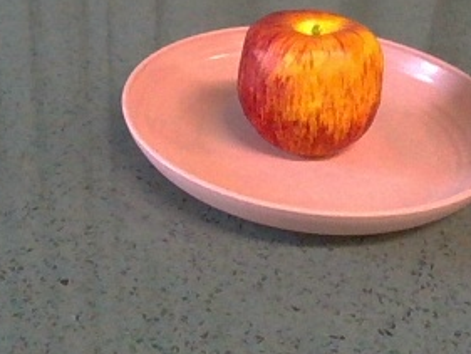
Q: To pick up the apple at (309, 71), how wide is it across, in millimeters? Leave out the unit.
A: 68
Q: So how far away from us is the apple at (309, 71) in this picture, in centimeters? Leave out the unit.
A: 30
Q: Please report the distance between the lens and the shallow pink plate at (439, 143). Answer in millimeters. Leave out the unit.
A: 342
